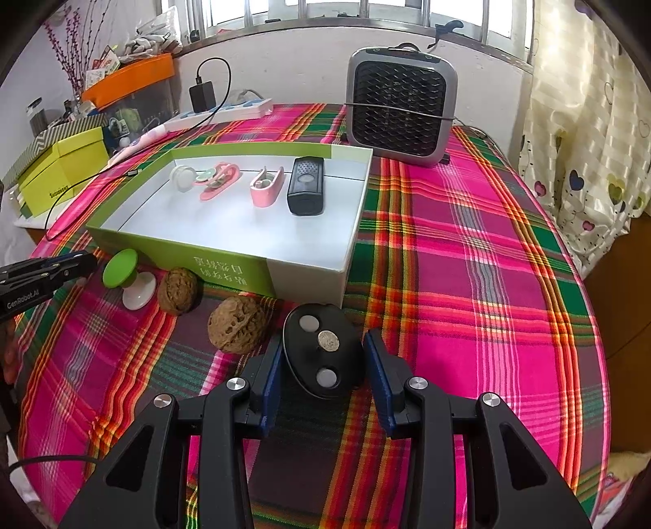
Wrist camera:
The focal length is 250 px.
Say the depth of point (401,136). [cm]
The camera sees point (401,136) at a depth of 23 cm.
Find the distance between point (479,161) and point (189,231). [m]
Measured point to point, point (479,161) and point (189,231) are 0.37 m apart.
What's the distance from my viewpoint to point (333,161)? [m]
Point (333,161) has a depth from the camera of 0.22 m.
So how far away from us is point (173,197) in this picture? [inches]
From where the picture was taken, point (173,197) is about 9 in away.
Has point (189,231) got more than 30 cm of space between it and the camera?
No
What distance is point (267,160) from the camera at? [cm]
The depth of point (267,160) is 23 cm.
